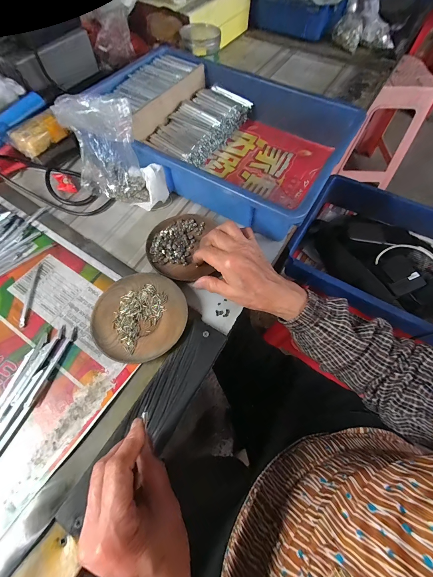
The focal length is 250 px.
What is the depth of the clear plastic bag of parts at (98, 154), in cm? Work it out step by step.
Edges: (90, 93), (112, 198)
Actual size ~ 16.3 cm
Size in pixels = sqrt((112 - 90)**2 + (198 - 93)**2) = 107 px
Depth = focal length * actual size / size in pixels = 250 * 16.3 / 107 = 38.1 cm
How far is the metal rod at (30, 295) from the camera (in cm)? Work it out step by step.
Edges: (39, 263), (21, 328)
Actual size ~ 9.2 cm
Size in pixels = sqrt((39 - 21)**2 + (328 - 263)**2) = 67 px
Depth = focal length * actual size / size in pixels = 250 * 9.2 / 67 = 34.3 cm
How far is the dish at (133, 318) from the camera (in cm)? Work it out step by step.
Edges: (90, 319), (188, 319)
Actual size ~ 12.4 cm
Size in pixels = 188 - 90 = 98 px
Depth = focal length * actual size / size in pixels = 250 * 12.4 / 98 = 31.6 cm
